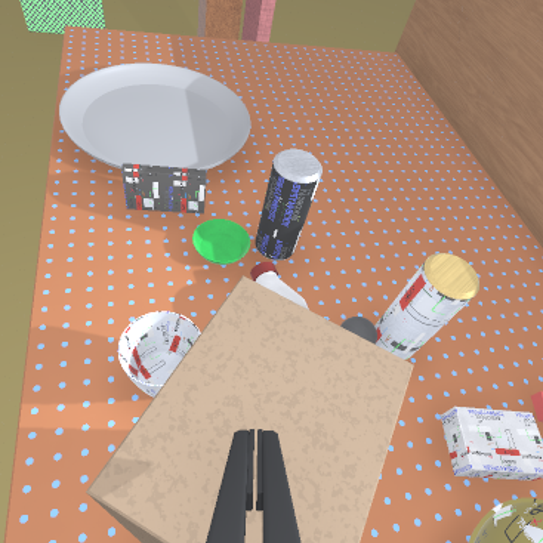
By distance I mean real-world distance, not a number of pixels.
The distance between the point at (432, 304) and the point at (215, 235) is 0.27 meters.
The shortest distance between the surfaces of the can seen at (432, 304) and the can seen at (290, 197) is 0.14 meters.
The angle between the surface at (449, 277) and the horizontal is 0°.
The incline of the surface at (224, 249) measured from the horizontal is 0°.
